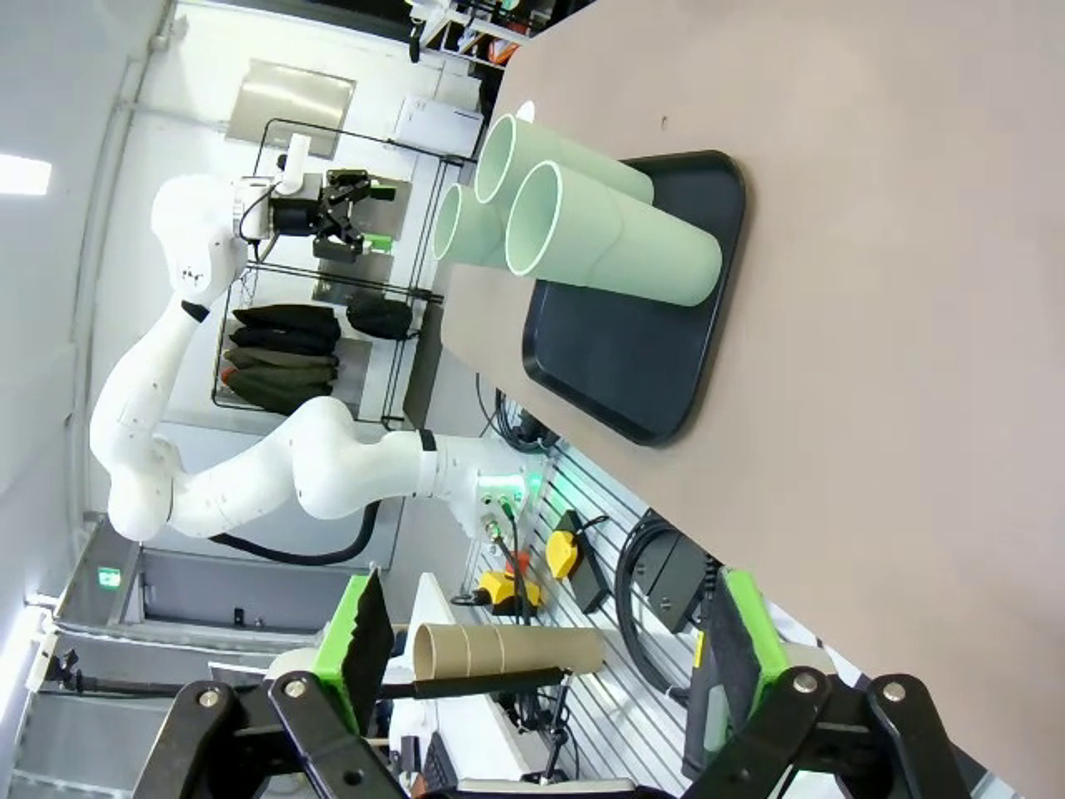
### Looking through the camera, how would the tray @ 619,357 have to move, left/right, up/down and forward/back, to end up at the cup @ 578,232? Answer in inches. Roughly is fine.
2 left / 3 up / 7 back

### Looking at the gripper camera image, is the cup narrower than 4 inches?
yes

